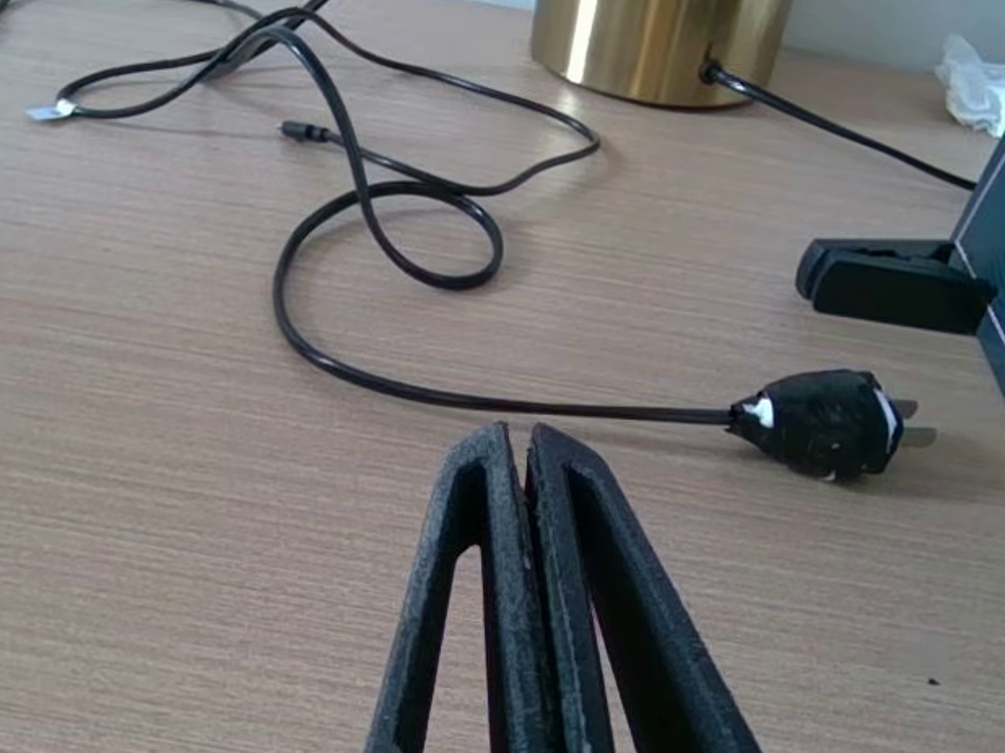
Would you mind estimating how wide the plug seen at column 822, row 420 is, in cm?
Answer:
roughly 3.3 centimetres
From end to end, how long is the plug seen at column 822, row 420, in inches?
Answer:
It's 2.0 inches long.
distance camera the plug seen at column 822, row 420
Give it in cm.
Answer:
Its depth is about 30.8 centimetres.
